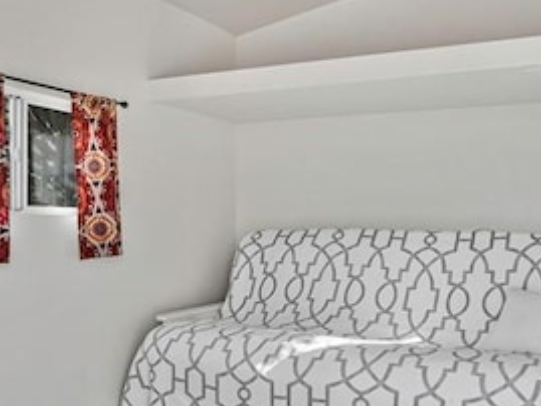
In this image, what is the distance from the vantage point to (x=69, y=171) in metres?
3.23

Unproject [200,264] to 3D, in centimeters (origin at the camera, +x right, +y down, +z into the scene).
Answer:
(-45, 40, 416)

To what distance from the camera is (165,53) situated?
388 cm

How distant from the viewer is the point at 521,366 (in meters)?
2.54

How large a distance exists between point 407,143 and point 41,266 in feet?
7.42

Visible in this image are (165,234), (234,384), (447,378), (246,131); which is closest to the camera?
(447,378)

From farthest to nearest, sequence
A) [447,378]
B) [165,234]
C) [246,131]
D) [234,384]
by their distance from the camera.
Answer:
1. [246,131]
2. [165,234]
3. [234,384]
4. [447,378]

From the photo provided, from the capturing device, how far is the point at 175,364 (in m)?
3.27

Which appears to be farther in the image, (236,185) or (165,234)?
(236,185)

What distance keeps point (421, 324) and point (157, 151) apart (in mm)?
1797

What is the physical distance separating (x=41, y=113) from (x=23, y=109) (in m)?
0.10

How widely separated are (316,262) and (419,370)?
124cm

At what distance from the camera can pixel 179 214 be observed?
3987mm

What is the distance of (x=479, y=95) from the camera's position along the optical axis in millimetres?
3426

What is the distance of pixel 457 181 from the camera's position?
389 centimetres

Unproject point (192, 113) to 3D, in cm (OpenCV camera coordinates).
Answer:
(-48, -56, 411)

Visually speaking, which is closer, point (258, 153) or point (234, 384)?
point (234, 384)

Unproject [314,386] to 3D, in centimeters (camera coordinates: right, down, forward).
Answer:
(20, 84, 287)

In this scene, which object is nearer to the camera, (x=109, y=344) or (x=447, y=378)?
(x=447, y=378)

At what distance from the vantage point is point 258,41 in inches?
177

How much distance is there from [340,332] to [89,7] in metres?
2.14

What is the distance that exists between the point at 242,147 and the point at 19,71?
1.85 metres

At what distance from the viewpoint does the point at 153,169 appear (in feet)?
12.4
